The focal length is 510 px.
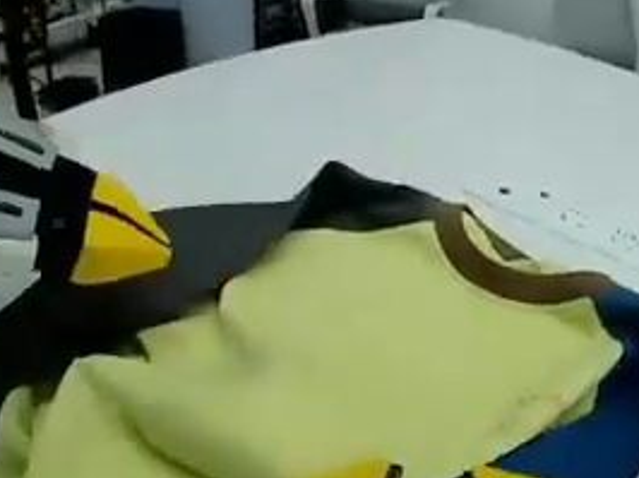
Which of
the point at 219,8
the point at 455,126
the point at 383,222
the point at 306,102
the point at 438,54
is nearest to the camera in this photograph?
the point at 383,222

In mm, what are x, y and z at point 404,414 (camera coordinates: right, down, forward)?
(34, 73, 199)

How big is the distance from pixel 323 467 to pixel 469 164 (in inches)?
12.65

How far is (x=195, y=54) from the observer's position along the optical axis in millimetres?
2244

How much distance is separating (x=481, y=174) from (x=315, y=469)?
0.309m

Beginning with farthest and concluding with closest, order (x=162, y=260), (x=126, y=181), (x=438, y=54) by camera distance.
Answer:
(x=438, y=54)
(x=126, y=181)
(x=162, y=260)

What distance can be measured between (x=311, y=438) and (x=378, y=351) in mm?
78

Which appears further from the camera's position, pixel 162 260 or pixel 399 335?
pixel 399 335

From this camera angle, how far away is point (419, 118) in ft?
1.641

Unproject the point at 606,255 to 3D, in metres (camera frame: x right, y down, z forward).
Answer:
(0.195, 0.012, 0.307)

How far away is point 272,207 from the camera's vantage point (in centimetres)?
35.2

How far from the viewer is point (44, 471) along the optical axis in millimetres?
165

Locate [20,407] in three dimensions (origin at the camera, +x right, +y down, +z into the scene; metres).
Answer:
(-0.137, 0.073, 0.190)

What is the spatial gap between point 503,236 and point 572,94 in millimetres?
391

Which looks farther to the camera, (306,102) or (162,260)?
(306,102)

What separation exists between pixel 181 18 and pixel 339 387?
2.398 metres

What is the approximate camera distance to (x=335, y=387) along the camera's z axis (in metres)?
0.203

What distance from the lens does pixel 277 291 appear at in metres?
0.275

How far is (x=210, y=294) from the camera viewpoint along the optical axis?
0.895 feet

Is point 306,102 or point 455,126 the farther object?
point 306,102

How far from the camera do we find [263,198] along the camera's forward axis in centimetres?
37.4

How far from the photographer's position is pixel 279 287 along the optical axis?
0.280m

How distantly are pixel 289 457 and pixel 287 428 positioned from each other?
11mm
